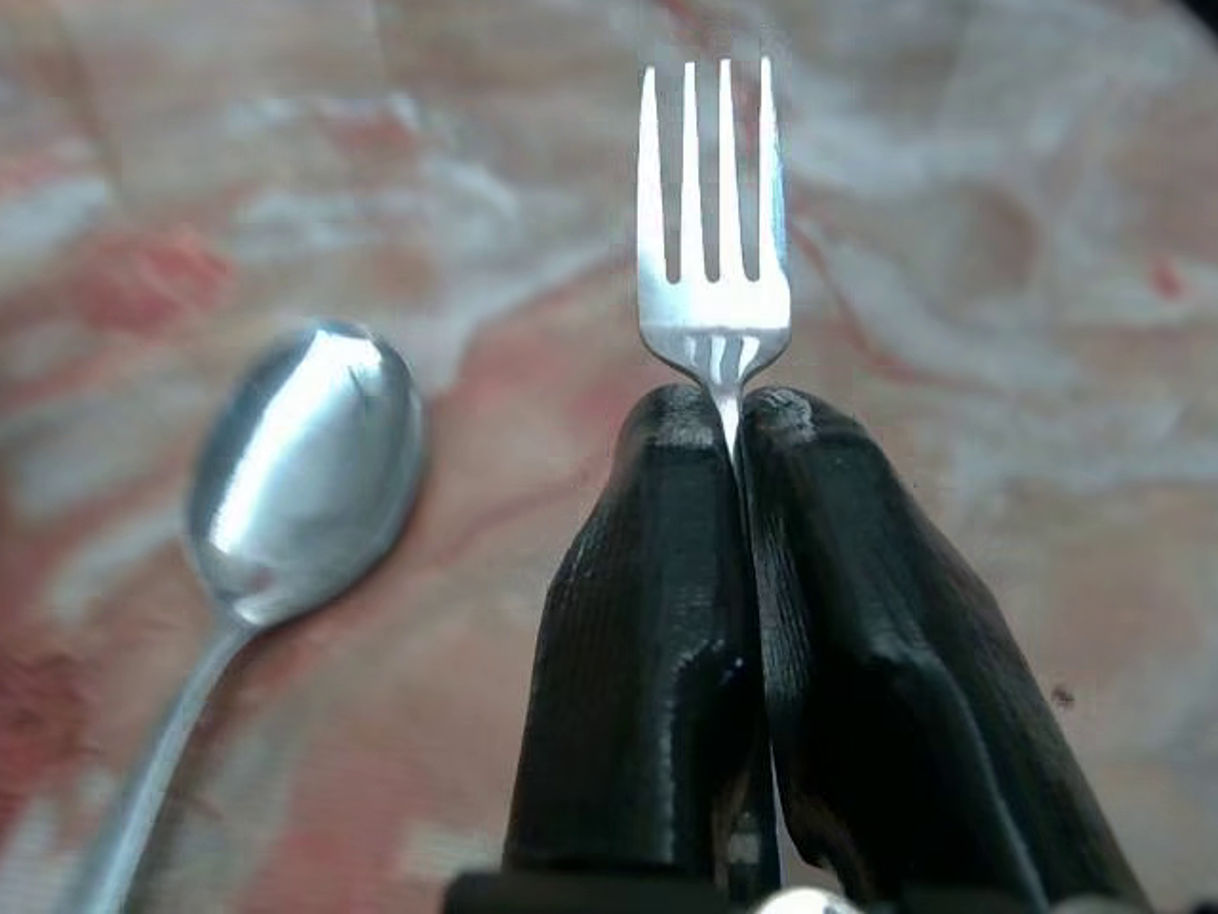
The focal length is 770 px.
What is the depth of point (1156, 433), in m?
0.168
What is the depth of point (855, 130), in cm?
25.8
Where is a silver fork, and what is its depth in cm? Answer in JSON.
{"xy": [720, 328], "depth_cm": 10.4}
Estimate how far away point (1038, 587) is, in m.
0.145
